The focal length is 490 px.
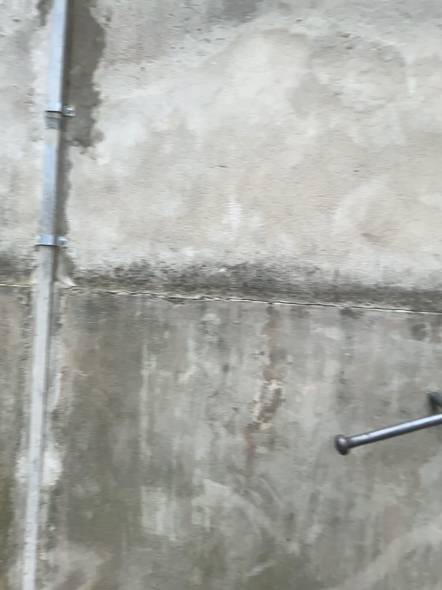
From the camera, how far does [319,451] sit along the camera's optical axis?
4.78ft

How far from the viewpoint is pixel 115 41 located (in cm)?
147

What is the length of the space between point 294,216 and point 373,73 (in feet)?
1.59

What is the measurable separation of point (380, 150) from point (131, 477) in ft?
4.06

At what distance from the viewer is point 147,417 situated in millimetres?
1467

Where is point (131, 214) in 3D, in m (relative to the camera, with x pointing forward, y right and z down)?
(1.48, -0.27, -0.22)

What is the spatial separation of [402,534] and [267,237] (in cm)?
98

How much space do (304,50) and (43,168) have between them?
857 mm

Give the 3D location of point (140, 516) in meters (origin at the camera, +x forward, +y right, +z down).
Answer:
(1.48, -0.24, 0.69)

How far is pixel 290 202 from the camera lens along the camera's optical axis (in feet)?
4.84

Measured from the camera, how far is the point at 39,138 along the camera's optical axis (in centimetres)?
147

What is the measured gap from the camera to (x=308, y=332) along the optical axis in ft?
4.74

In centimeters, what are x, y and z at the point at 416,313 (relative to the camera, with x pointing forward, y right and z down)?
(144, 58, 7)

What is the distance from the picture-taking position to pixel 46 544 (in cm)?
148

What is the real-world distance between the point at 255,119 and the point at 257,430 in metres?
0.93

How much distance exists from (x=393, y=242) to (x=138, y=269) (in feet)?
2.54

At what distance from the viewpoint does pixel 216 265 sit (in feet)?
4.83

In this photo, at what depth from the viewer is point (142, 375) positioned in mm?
1464
